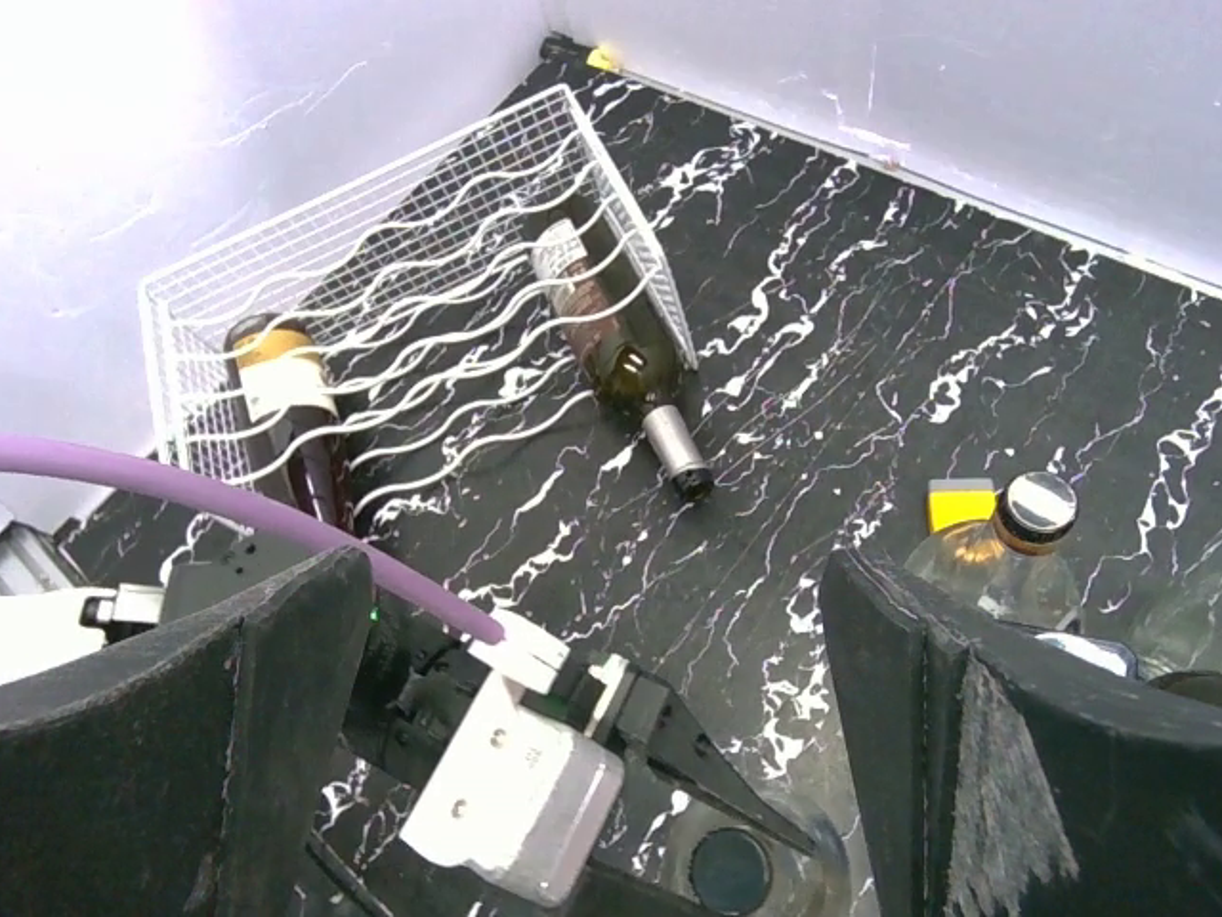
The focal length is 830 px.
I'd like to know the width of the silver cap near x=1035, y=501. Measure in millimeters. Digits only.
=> 27
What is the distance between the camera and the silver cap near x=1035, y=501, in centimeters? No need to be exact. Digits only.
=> 32
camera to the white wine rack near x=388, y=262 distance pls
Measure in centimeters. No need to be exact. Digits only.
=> 81
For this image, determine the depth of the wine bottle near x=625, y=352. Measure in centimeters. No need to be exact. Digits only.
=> 62
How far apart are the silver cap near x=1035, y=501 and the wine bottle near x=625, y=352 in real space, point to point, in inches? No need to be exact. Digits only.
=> 14
